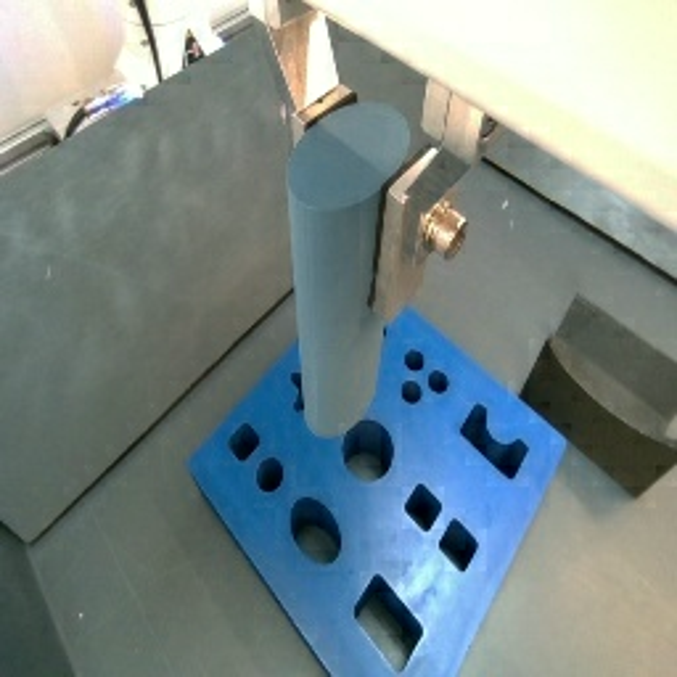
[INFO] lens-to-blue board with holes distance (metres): 0.310
